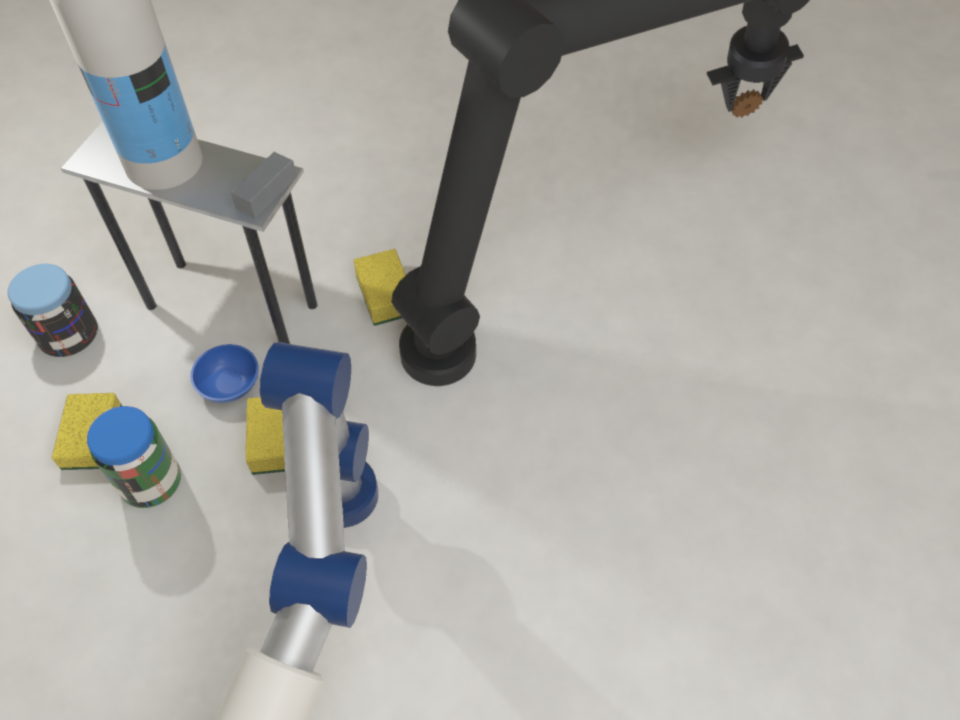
Give me the depth of the gear @ (747, 103). Use a full sentence.
=> By my estimate, the gear @ (747, 103) is 1.2 meters from the camera.
Does the spot at (814, 426) sit beyond the 0.58 meters mark from the camera? Return a boolean.
=> true
How far away from the viewer does the spot at (155, 183) sit? Use a full sentence.
=> The z-distance from the camera to the spot at (155, 183) is 1.0 meters.
Of the two, the jar @ (134, 456) and the spot at (912, 306), which is closest to the camera? Use a full sentence.
=> Weighing the jar @ (134, 456) against the spot at (912, 306) for camera distance, the nearer is the jar @ (134, 456).
Is it the sponge @ (379, 283) or the spot at (693, 101) that's farther from the camera? Use a full sentence.
=> Of the sponge @ (379, 283) and the spot at (693, 101), the one farther from the camera is the spot at (693, 101).
